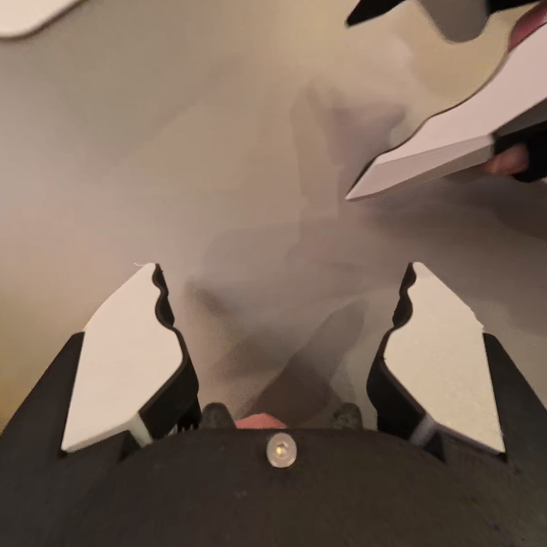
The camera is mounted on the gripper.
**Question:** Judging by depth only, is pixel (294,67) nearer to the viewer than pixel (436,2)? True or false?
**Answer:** false

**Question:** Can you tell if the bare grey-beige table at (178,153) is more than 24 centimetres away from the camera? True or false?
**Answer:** false

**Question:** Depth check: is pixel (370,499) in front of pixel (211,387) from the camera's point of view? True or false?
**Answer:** true

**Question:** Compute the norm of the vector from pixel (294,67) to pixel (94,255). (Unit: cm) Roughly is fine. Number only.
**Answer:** 19

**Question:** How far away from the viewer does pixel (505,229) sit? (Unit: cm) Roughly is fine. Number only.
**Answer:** 16

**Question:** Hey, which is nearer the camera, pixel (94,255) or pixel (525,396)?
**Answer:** pixel (525,396)

